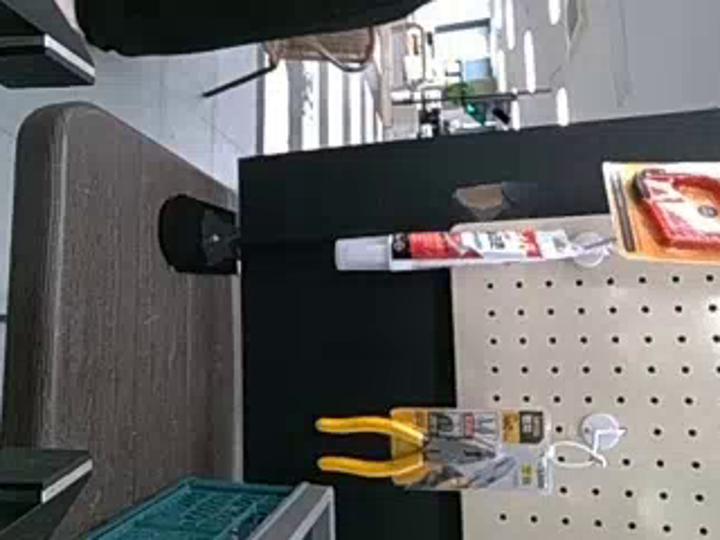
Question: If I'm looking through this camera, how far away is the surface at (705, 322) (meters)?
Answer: 0.484 m.

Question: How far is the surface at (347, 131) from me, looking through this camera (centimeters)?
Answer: 356.8 cm.

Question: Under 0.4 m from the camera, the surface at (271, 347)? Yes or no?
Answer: No.

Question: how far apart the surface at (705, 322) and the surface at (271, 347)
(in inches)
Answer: 17.8 in.

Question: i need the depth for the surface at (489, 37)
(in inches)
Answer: 168.5 in.

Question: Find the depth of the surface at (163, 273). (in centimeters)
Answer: 45.8 cm.

